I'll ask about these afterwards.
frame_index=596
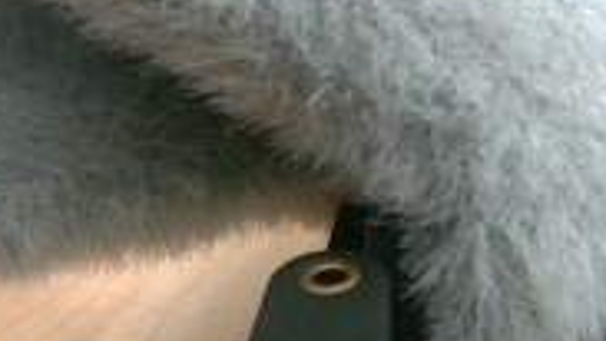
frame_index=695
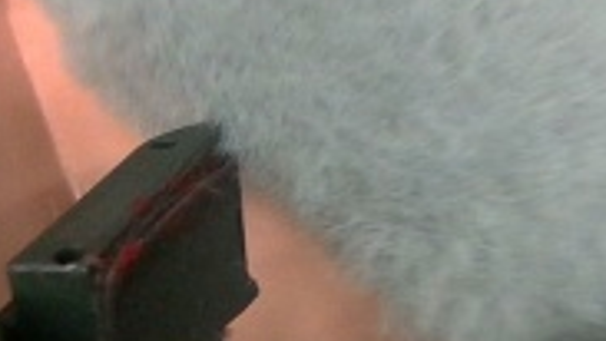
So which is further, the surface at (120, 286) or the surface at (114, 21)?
surface at (114, 21)

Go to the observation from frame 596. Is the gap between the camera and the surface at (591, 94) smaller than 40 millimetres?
no

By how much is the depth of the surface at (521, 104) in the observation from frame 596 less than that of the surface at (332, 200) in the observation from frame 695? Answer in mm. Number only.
21

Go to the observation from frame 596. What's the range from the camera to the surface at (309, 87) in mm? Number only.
73

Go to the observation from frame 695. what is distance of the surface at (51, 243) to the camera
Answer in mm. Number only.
71

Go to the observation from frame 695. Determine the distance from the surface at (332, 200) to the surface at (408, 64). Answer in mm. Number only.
20

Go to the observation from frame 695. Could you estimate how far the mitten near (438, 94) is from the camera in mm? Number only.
90

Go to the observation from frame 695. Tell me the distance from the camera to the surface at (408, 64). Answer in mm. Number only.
91

